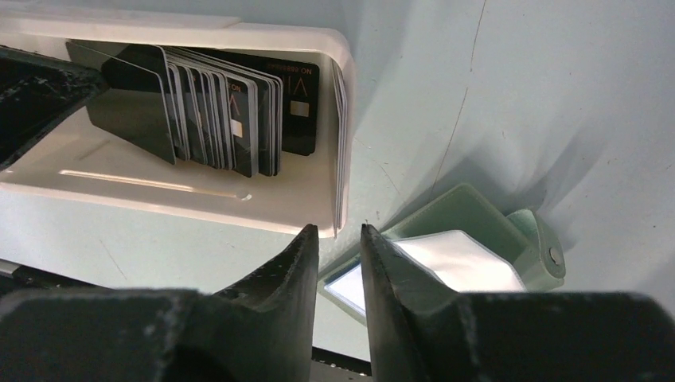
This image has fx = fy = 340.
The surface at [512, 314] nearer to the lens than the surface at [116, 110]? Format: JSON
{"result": true}

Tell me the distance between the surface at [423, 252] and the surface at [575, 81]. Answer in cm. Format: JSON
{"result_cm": 13.1}

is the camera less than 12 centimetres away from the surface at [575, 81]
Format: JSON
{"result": false}

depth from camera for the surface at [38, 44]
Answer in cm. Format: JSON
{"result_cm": 19.8}

